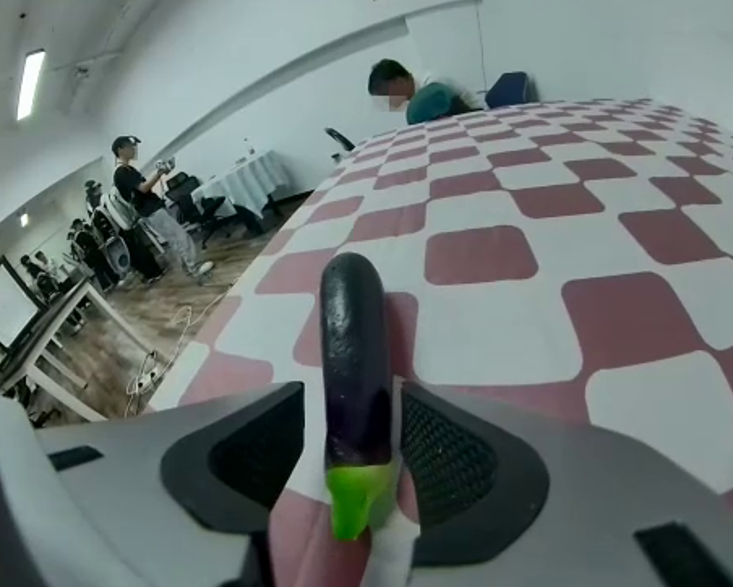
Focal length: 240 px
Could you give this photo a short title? Gripping Produce Over a Checkered Tablecloth
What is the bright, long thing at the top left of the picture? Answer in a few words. A ceiling light
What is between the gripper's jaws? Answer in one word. Eggplant
I'd like to know the distance between the eggplant @ (355, 338) and point (415, 179). about 299mm
the depth at point (415, 179)? about 331mm
